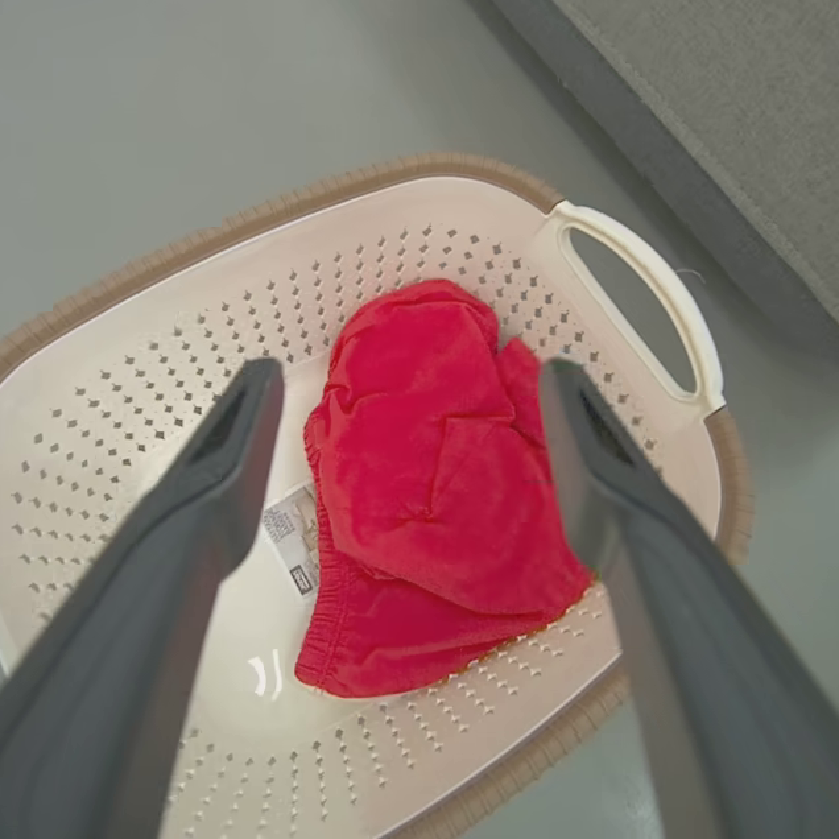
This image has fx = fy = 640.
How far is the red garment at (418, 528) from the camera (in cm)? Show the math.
Actual span ≈ 17.8 cm
Opposite edges: (364, 306), (454, 670)
Apparent span = √((454 − 364)² + (670 − 306)²) = 375 px
Depth = focal length × actual span / apparent span = 640 × 17.8 / 375 = 30.4 cm
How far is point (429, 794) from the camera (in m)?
0.209
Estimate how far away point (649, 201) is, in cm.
45.5
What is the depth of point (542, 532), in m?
0.290
